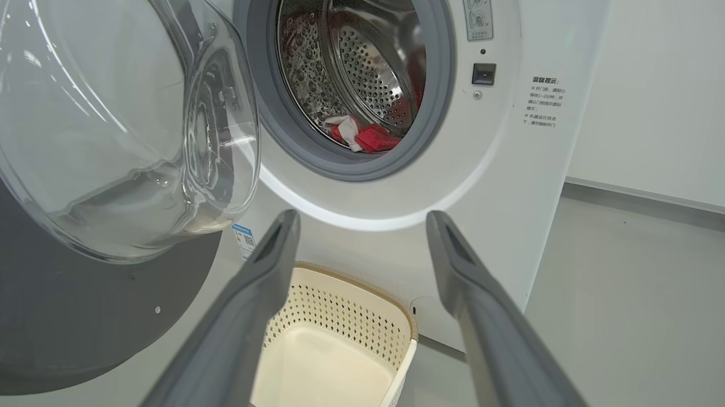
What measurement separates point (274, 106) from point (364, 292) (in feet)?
1.063

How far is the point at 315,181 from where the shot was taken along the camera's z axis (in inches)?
20.10

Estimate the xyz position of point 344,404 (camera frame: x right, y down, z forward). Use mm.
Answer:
(-28, 307, 484)

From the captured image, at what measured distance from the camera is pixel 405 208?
0.450 m

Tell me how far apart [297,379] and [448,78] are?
495 mm

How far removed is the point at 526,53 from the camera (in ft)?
0.945

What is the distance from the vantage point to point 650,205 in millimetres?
887

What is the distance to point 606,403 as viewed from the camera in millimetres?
474

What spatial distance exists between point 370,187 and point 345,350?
0.992 ft

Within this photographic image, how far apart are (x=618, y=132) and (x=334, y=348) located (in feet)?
2.645

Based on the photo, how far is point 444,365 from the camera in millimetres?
537

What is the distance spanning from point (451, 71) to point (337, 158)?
210 mm

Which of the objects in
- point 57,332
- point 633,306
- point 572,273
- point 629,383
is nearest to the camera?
point 57,332

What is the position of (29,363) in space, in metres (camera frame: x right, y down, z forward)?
(-0.199, 0.096, 0.174)

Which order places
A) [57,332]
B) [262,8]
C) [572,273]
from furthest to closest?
[572,273]
[262,8]
[57,332]

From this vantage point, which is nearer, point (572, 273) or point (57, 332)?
point (57, 332)

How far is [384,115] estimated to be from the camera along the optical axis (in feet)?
1.578

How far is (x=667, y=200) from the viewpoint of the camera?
813 millimetres

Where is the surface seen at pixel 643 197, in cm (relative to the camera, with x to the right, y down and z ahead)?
(72.1, -1.6, 84.1)

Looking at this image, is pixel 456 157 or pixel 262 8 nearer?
pixel 456 157

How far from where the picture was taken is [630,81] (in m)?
0.715

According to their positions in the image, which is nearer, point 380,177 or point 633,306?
point 380,177

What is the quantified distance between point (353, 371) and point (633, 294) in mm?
576
